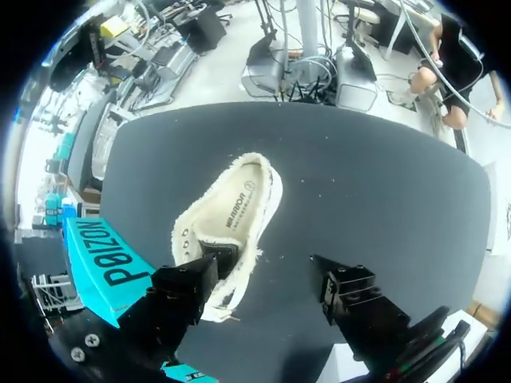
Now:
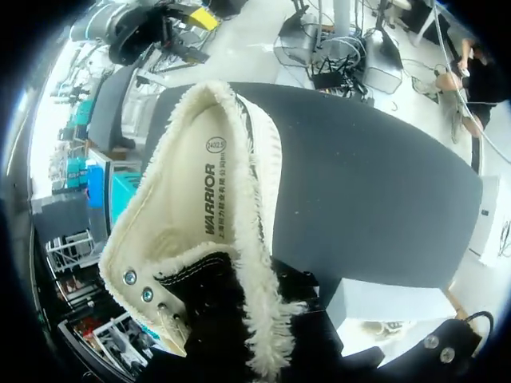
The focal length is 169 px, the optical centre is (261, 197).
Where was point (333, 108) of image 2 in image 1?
[291, 120]
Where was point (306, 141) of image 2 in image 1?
hidden
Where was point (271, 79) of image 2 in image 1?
hidden
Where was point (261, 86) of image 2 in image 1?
[203, 108]
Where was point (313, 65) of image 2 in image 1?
[283, 93]
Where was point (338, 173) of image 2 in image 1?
[305, 210]
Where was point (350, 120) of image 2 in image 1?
[316, 132]
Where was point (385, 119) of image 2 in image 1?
[365, 122]
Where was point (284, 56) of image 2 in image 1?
[253, 86]
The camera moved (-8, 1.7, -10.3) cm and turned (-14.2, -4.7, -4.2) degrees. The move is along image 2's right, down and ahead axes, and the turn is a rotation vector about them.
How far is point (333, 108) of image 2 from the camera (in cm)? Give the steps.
Same point in image 1: (291, 120)
Lens distortion: too large to triangulate
Depth ~ 30.7 cm
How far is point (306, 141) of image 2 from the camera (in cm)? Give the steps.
Same point in image 1: hidden, so can't triangulate
Depth ~ 33.8 cm
